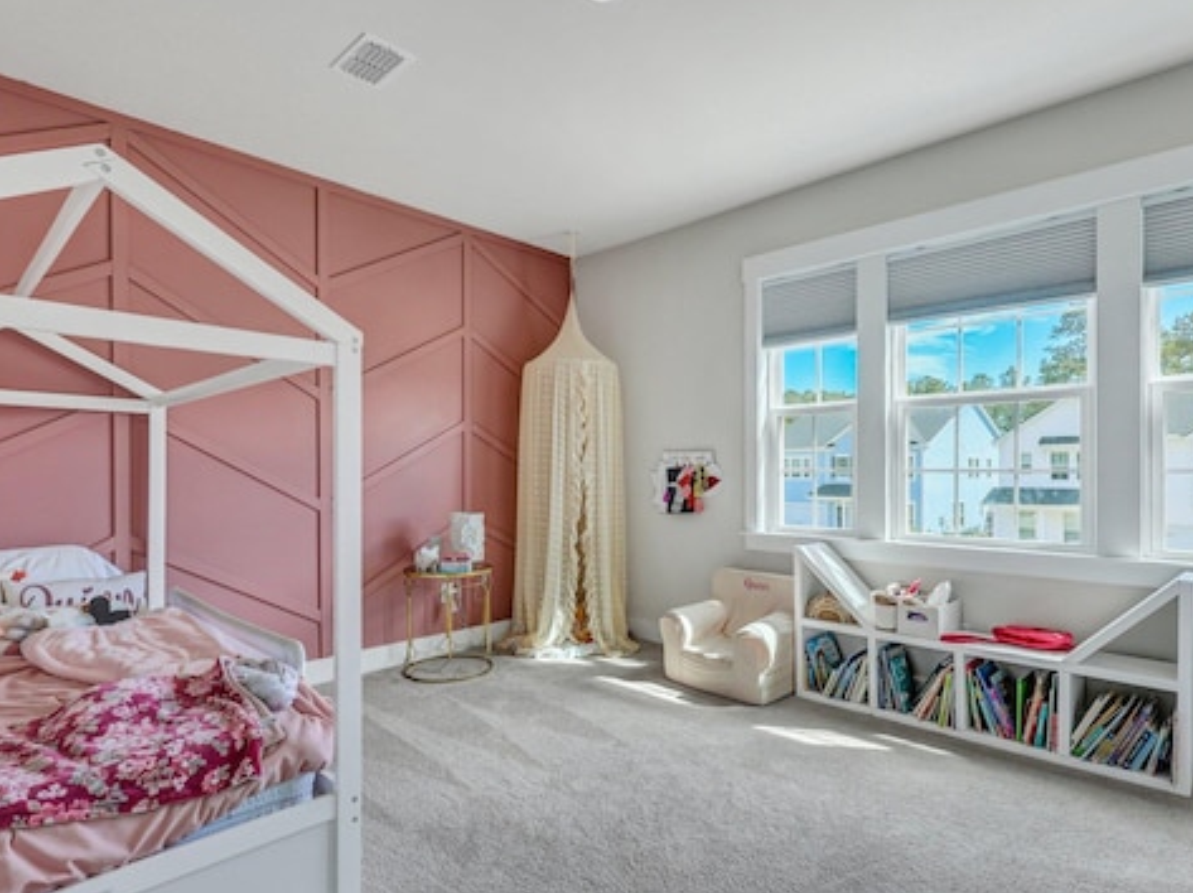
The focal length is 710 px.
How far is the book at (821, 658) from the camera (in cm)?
345.9
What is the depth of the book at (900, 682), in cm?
315.9
